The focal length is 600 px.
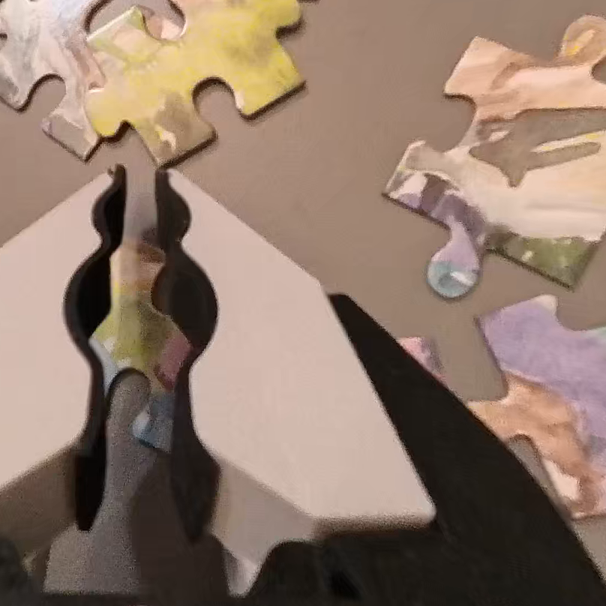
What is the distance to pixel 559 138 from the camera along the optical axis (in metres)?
0.16

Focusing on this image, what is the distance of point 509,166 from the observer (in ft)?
0.52

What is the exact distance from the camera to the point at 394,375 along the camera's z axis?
88 mm

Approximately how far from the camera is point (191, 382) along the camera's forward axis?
8.0 cm

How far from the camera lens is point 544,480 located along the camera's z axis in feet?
0.51

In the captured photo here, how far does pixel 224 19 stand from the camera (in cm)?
16.0

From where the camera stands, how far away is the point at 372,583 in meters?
0.07
